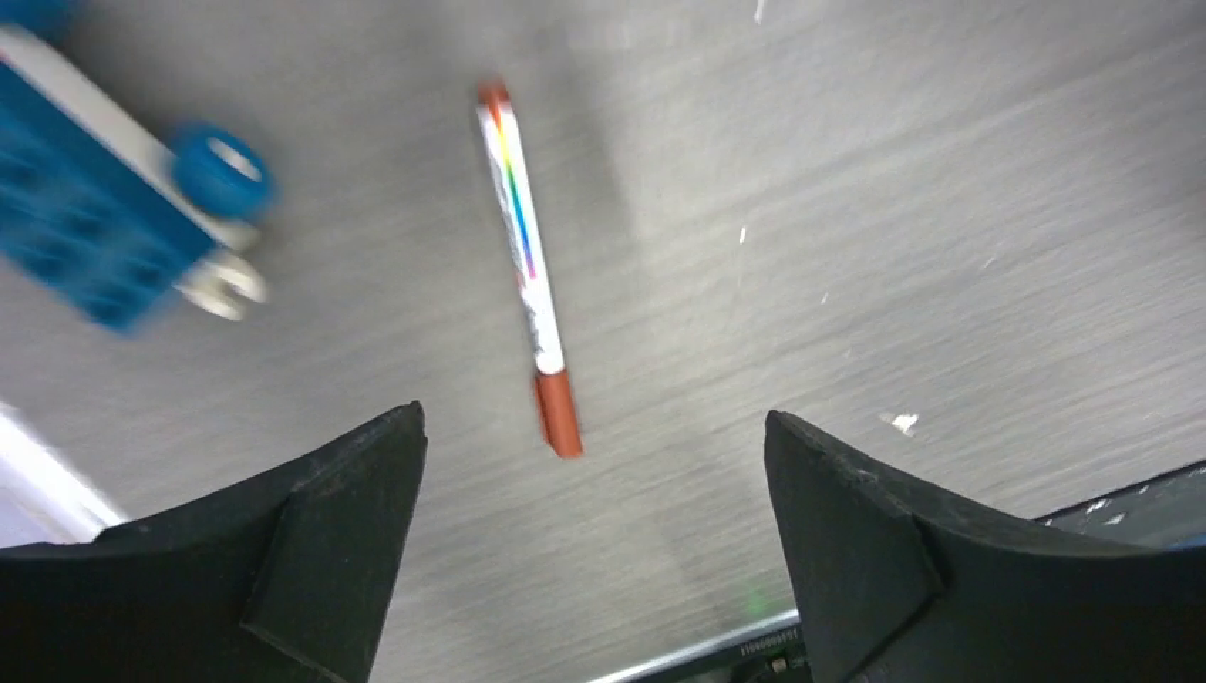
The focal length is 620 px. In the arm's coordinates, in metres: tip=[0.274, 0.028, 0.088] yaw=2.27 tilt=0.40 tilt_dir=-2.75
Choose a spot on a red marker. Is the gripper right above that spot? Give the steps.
Red marker: at (524, 256)
Where the gripper would land: (566, 284)
Error right in the picture ≈ -0.015 m
Error up in the picture ≈ 0.012 m
Picture right, in the arm's axes = (cos(yaw), sin(yaw)) = (cos(2.27), sin(2.27)) = (-0.644, 0.765)
Picture up, in the arm's axes = (-sin(yaw), cos(yaw)) = (-0.765, -0.644)
Move = error right * picture right + error up * picture up = -0.015 * (-0.644, 0.765) + 0.012 * (-0.765, -0.644) = (0.000, -0.019) m
Target = tip + move = (0.274, 0.028) + (0.000, -0.019) = (0.274, 0.009) m
Length of the move = sqrt(0.000^2 + (-0.019)^2) = 0.019 m
Lined up (within 0.02 m)? 0.019 < 0.02, so yes
